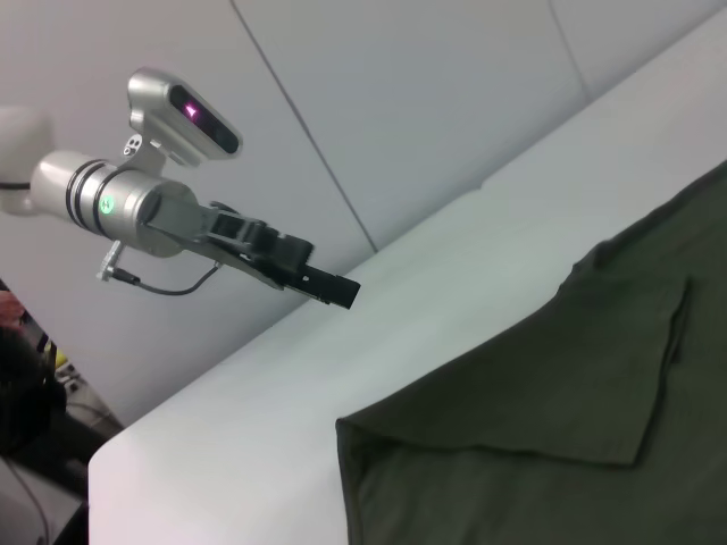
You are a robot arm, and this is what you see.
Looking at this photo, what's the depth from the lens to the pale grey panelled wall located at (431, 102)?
It's about 0.934 meters away.

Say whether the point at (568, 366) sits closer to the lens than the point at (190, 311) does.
yes

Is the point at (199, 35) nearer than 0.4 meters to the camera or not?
no

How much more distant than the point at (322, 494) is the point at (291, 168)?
Around 0.365 meters, I think.

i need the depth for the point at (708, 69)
Looks like 0.864 meters.

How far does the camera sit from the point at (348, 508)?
Estimated at 0.481 meters.

